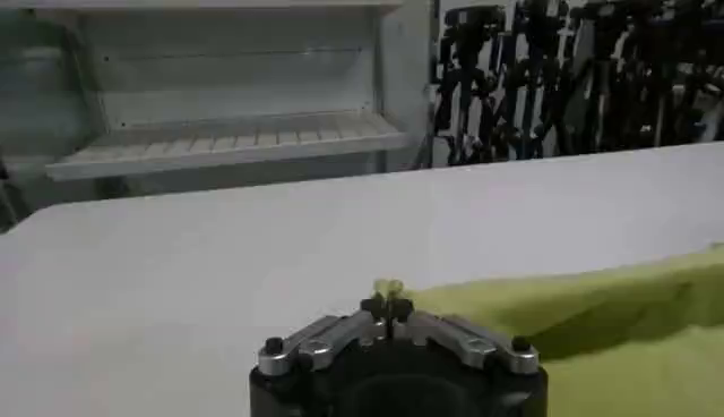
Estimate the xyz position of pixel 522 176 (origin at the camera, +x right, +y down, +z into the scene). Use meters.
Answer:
(0.238, -0.055, 0.557)

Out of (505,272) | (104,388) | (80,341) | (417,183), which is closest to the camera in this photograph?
(104,388)

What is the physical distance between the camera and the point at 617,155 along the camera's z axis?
0.639 m

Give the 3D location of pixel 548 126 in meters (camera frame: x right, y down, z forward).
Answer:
(0.715, -0.335, 1.438)

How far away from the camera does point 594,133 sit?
1.303 m

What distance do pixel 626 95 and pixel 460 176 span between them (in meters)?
1.132

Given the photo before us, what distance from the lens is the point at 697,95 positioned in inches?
50.93

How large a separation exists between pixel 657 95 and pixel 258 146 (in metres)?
1.424

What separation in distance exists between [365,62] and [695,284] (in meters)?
1.178

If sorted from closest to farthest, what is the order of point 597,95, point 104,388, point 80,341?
1. point 104,388
2. point 80,341
3. point 597,95

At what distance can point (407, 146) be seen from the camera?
103.2cm

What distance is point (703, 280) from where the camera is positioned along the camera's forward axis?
0.266m

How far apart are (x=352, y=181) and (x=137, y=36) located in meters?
0.988

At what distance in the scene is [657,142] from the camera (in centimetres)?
135.6

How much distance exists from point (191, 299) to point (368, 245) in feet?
0.562

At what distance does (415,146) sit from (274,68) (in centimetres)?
56.2

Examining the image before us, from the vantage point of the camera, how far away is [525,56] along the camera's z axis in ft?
4.156

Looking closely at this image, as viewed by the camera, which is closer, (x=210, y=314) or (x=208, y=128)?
(x=210, y=314)

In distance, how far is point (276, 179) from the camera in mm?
1338

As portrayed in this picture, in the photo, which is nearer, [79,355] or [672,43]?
[79,355]

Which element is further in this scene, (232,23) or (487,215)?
(232,23)

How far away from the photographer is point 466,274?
335mm

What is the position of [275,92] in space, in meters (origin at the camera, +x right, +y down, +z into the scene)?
(-0.294, -0.405, 1.250)
